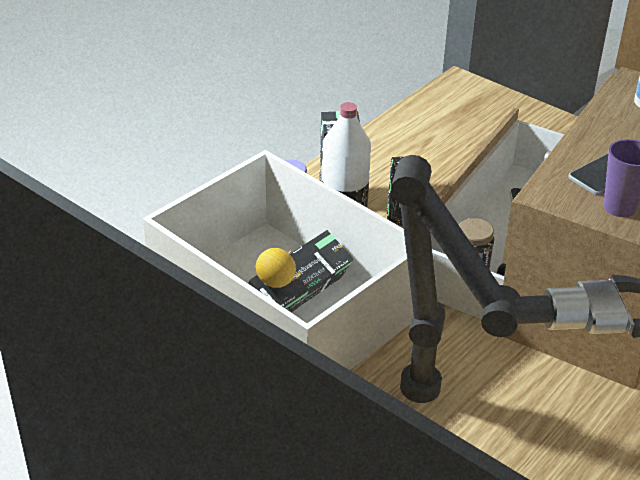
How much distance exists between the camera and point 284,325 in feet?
5.811

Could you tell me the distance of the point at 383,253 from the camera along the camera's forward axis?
1986 mm

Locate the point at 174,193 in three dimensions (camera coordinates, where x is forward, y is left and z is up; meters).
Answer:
(3.377, 0.444, 0.142)

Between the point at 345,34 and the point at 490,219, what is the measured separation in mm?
2107

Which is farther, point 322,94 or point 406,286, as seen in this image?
point 322,94

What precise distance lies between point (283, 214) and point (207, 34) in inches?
85.03

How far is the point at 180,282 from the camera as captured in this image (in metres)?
1.388

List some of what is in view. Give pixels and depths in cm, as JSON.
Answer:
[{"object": "box", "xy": [310, 272], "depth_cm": 197.9}]

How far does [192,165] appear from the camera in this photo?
3.493 m

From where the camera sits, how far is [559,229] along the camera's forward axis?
177.5cm

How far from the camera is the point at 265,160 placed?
211.1 cm

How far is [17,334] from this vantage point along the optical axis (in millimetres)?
1808

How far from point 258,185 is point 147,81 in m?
1.875

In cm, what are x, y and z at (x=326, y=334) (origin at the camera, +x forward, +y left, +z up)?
(178.1, -1.0, -15.2)

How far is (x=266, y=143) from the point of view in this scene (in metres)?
3.597

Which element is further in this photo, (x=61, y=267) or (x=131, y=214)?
(x=131, y=214)

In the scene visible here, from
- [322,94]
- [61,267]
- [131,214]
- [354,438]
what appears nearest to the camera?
[354,438]

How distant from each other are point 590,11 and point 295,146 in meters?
1.031
